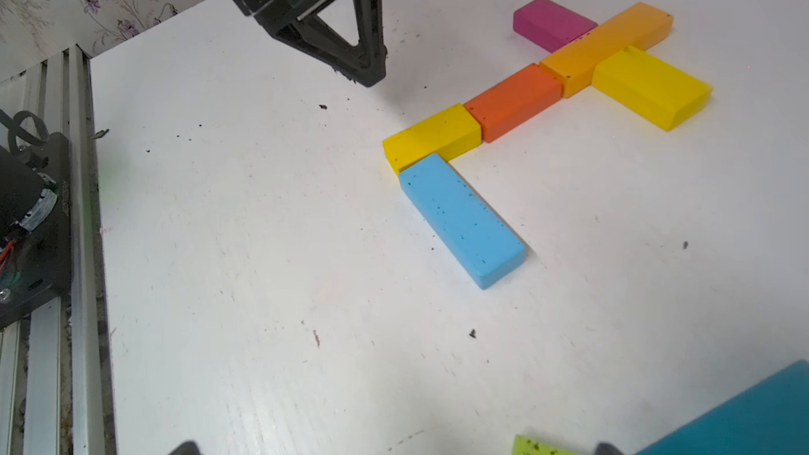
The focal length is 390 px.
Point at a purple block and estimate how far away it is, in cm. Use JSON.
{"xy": [547, 23], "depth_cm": 29.5}
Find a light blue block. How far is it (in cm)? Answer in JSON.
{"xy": [470, 228], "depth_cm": 21.4}
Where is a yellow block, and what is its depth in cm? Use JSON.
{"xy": [639, 26], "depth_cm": 27.0}
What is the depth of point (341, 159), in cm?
28.5
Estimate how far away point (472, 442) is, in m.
0.171
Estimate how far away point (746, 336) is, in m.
0.169
